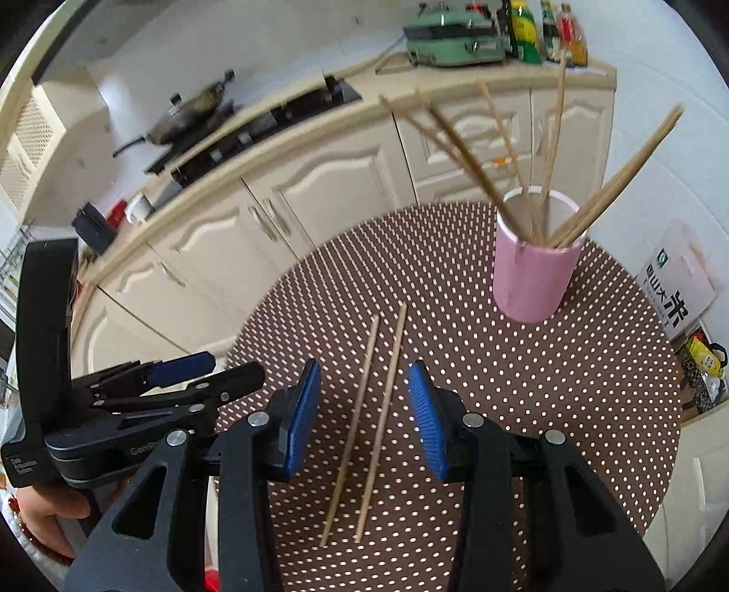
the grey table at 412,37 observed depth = no grey table visible
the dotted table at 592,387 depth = 18.6 centimeters
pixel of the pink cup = 533,278
